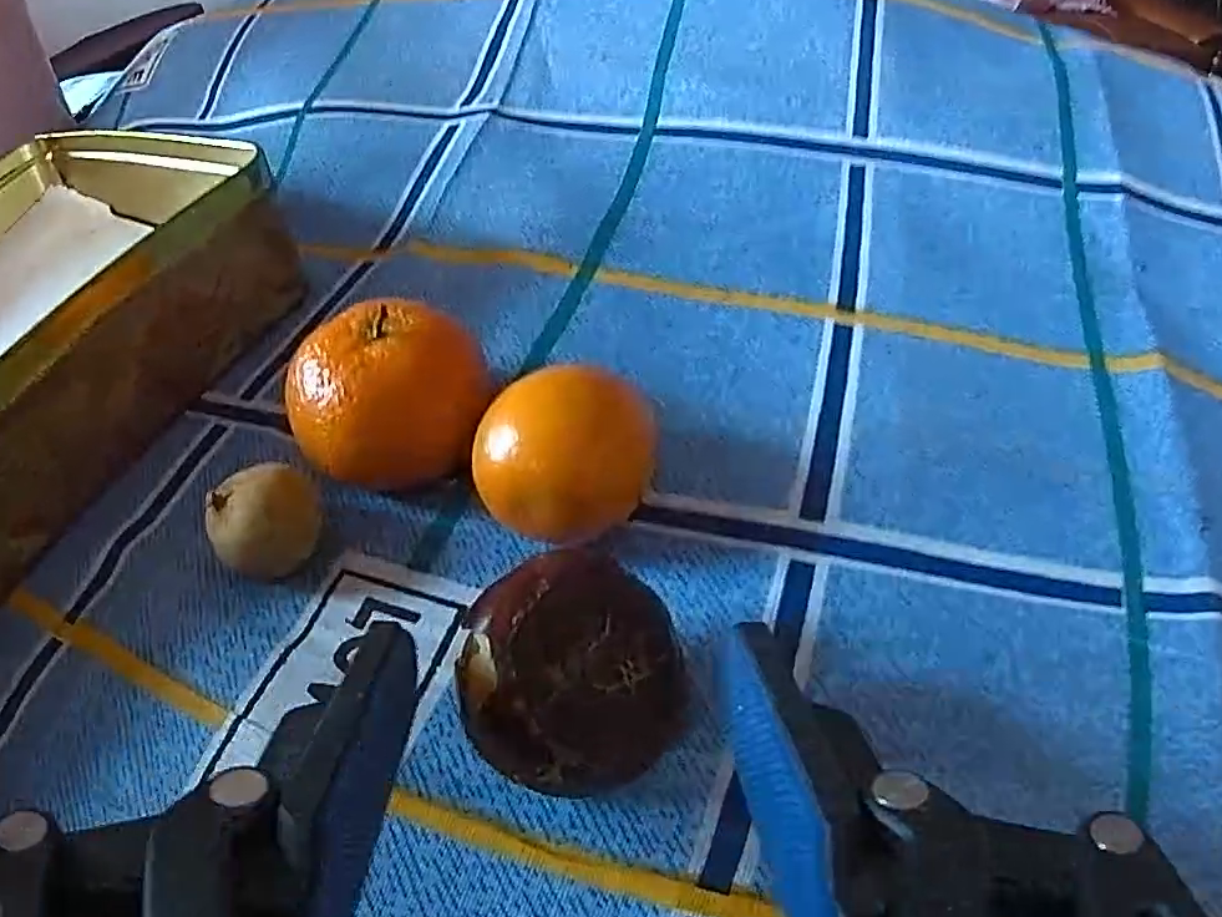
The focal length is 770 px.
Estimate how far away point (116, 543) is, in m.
0.171
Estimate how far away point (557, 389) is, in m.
0.149
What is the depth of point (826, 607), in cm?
14.3
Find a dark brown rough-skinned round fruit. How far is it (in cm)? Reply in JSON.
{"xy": [573, 693], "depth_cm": 10.9}
